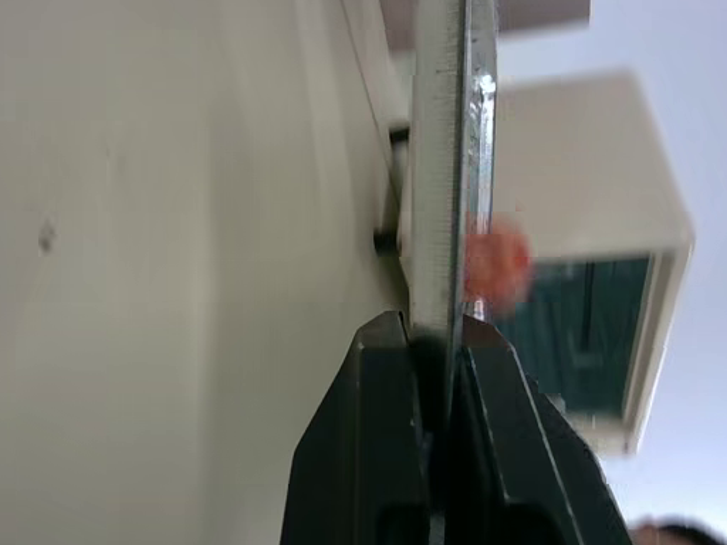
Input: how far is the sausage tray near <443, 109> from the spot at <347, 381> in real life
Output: 0.036 m.
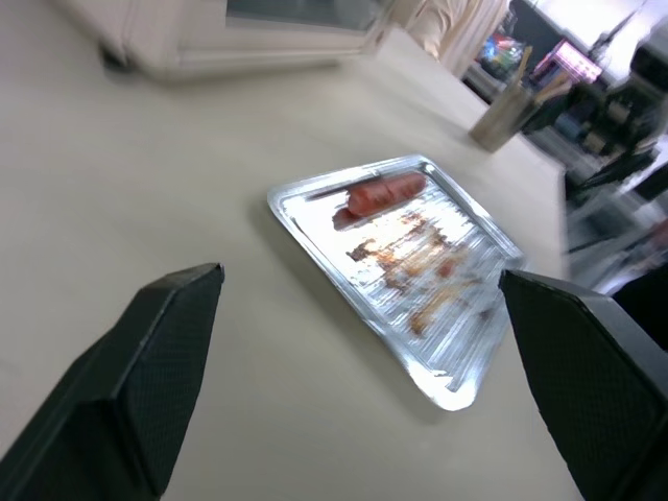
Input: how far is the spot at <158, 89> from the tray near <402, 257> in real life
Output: 0.182 m.
